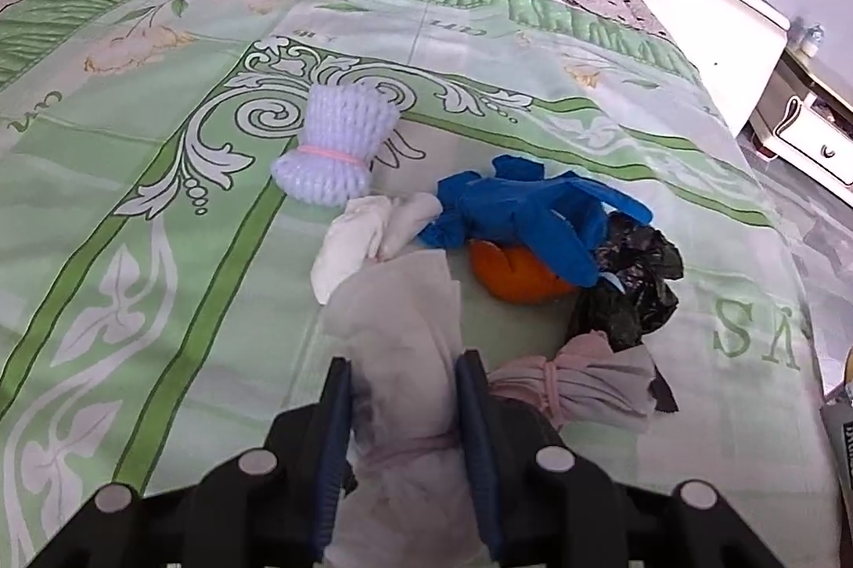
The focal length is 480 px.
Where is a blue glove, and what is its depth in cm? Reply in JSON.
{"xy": [526, 212], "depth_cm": 24.8}
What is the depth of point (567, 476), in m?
0.072
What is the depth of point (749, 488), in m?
0.202
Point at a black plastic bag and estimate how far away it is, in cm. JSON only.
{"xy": [632, 284], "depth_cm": 25.5}
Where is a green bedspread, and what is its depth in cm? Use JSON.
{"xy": [88, 188], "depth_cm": 26.3}
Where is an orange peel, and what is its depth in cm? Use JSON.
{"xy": [520, 280], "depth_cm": 25.5}
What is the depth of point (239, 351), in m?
0.220
